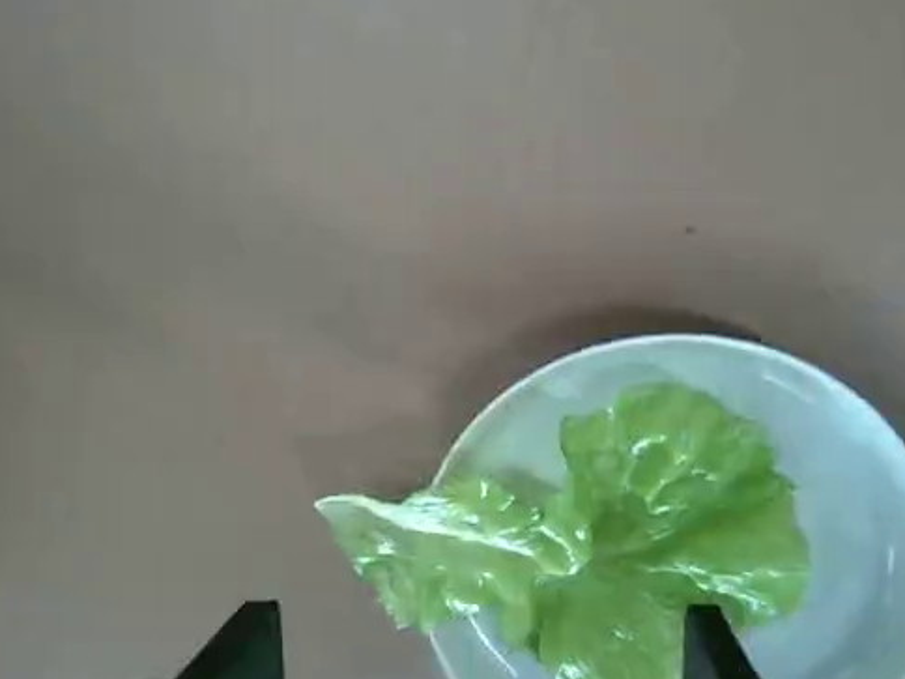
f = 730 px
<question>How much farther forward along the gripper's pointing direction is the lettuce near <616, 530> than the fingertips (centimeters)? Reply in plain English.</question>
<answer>The forward offset of the lettuce near <616, 530> from the gripper's fingertips along the gripper's pointing direction is 10.4 centimeters.</answer>
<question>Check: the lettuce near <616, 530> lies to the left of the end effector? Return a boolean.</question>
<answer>false</answer>
